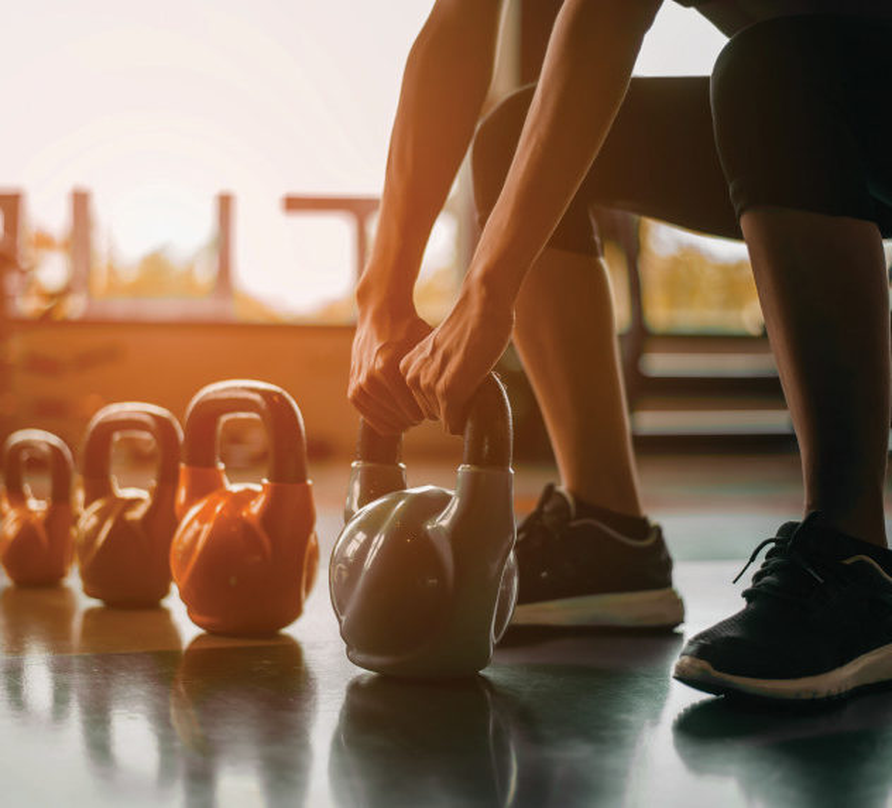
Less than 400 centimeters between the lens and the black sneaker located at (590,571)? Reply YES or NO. YES.
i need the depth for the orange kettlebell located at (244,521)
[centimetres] 165 centimeters.
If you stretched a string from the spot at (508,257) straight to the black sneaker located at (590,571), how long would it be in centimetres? 44 centimeters.
